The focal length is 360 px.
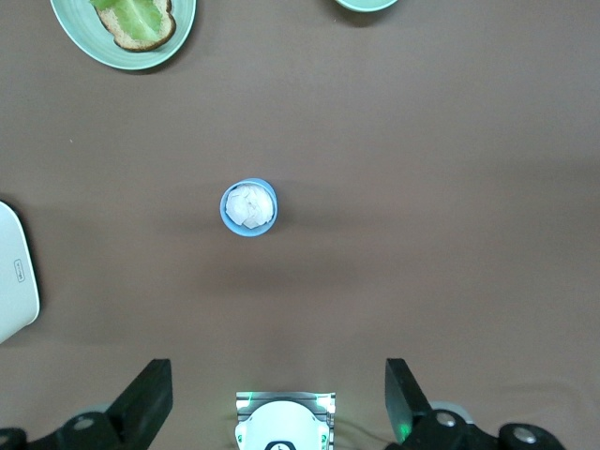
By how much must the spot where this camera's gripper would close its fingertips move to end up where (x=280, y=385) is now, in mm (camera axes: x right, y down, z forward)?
(-33, 245, 546)

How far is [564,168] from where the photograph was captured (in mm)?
599

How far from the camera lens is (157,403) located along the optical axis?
136 millimetres

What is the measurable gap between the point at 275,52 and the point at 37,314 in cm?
61.9

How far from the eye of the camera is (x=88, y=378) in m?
0.699

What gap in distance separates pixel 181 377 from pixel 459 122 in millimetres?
679

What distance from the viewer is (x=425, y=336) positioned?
2.245ft

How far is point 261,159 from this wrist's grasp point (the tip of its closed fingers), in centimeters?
46.1

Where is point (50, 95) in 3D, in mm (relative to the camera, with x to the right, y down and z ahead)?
(-388, -206, 553)

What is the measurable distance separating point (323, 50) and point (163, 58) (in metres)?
0.235

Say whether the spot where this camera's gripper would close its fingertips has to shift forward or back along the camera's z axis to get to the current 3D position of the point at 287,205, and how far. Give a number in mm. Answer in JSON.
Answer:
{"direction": "forward", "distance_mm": 445}

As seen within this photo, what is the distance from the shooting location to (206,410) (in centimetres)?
72.4

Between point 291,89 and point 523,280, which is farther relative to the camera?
point 523,280

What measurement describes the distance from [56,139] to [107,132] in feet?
0.270

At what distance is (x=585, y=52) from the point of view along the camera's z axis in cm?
54.9

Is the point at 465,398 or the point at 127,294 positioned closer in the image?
the point at 127,294

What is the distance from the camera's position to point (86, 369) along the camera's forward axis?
69.3 centimetres

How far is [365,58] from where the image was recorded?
547 mm

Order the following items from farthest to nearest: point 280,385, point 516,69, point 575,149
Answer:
1. point 280,385
2. point 575,149
3. point 516,69

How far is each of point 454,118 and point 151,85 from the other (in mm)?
475

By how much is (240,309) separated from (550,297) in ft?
1.880

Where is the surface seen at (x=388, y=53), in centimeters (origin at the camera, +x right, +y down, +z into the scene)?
(12.9, -26.5, 54.6)

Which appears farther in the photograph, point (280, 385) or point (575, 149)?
point (280, 385)

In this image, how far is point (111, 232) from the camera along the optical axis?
2.025 ft

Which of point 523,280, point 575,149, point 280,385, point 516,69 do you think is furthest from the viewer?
point 280,385

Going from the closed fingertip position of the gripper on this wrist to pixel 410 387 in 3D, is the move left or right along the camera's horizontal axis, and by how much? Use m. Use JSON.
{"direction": "right", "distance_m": 0.047}

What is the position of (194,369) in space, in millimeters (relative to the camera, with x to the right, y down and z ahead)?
(-209, 271, 697)
